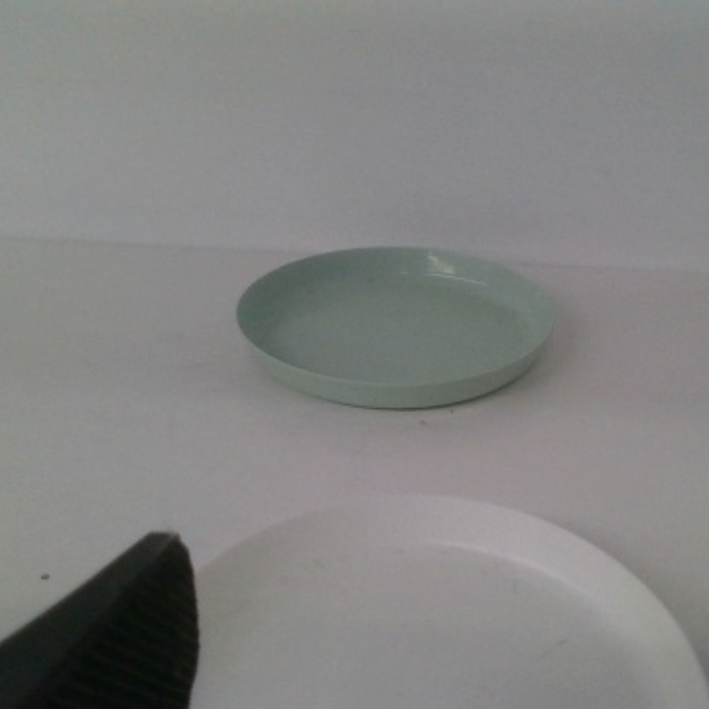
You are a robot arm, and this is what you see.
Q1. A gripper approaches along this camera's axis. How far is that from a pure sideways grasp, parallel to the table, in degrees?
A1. 29

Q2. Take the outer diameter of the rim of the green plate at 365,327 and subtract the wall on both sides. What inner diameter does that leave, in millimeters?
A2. 177

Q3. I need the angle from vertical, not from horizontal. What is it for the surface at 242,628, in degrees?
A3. 88

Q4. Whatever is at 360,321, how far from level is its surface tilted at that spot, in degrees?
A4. 0

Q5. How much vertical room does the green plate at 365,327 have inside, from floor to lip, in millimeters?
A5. 17

